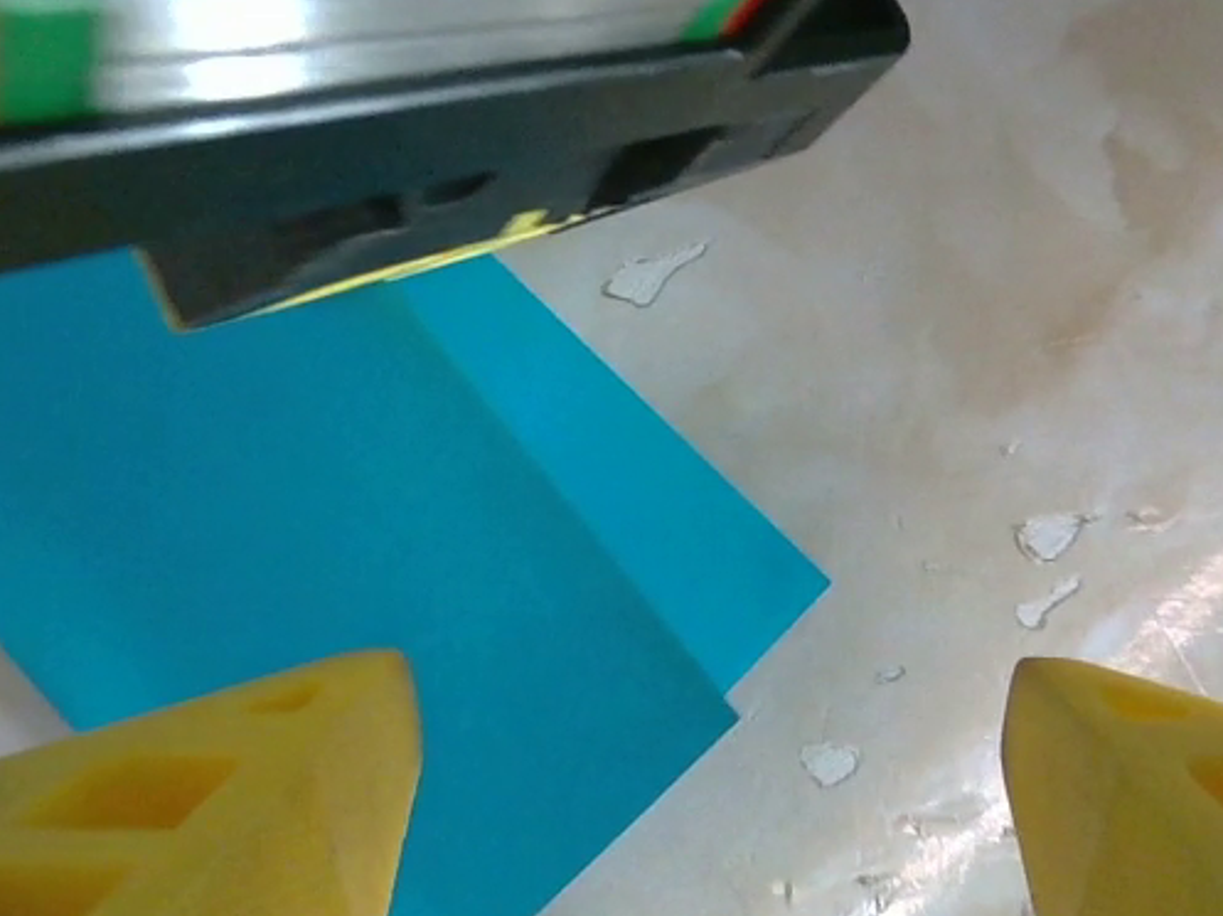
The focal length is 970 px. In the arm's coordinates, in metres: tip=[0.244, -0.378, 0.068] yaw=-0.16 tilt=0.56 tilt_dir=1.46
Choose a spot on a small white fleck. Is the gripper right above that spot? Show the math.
Small white fleck: at (830, 762)
Spot straight below the gripper: (720, 613)
Offset right in the image: about 0.017 m
Offset up in the image: about -0.022 m
Image right, in the arm's axes = (cos(yaw), sin(yaw)) = (cos(-0.16), sin(-0.16)) = (0.987, -0.159)
Image up, in the arm's axes = (-sin(yaw), cos(yaw)) = (0.159, 0.987)
Move = offset right * image right + offset up * image up = 0.017 * (0.987, -0.159) + (-0.022) * (0.159, 0.987) = (0.013, -0.024) m
Target = tip + move = (0.244, -0.378) + (0.013, -0.024) = (0.257, -0.402) m
Length of the move = sqrt(0.013^2 + (-0.024)^2) = 0.027 m
Lined up (within 0.02 m)? 0.027 >= 0.02, so no
